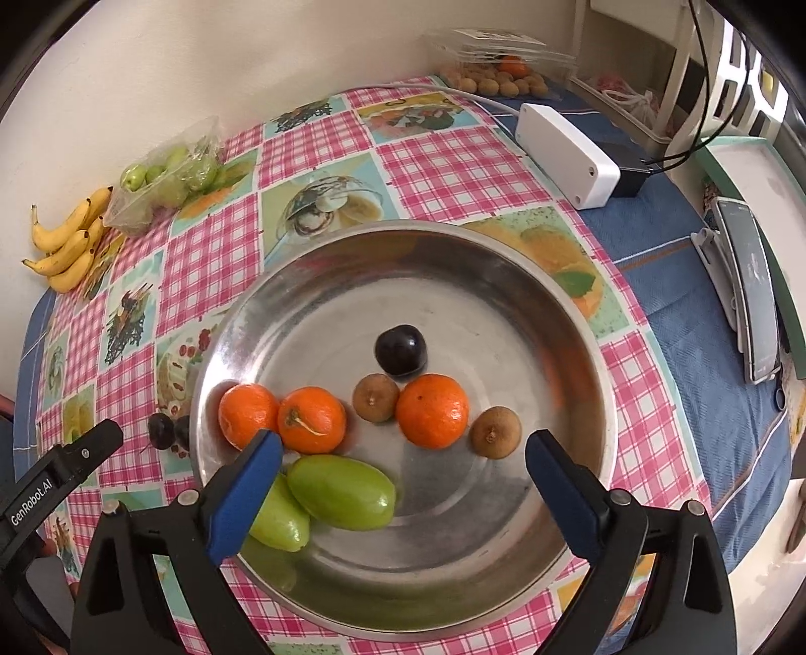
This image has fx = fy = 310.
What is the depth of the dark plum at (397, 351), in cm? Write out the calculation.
True span ≈ 2.8 cm
Edge pixels: (376, 359), (425, 342)
Span in pixels = √((425 - 376)² + (359 - 342)²) = 52 px
Distance from the camera = focal length · true span / span in pixels = 310 · 2.8 / 52 = 16.7 cm
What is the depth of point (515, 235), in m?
0.206
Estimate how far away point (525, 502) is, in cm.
14.4
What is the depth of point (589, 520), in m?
0.061
